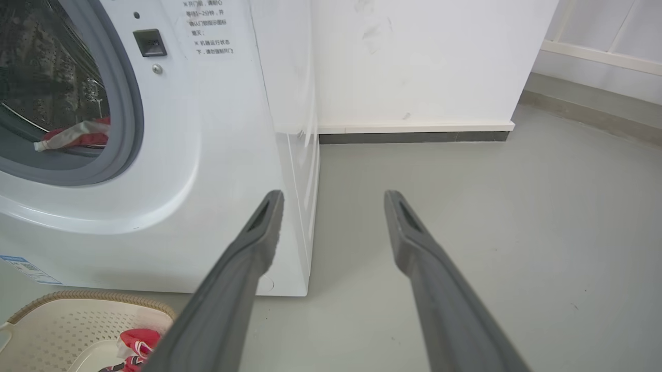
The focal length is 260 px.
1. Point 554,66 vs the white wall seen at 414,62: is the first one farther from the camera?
yes
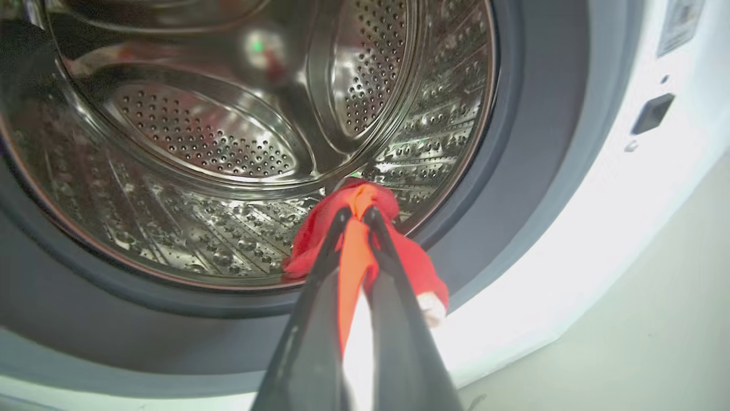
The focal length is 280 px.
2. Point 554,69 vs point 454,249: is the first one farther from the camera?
no
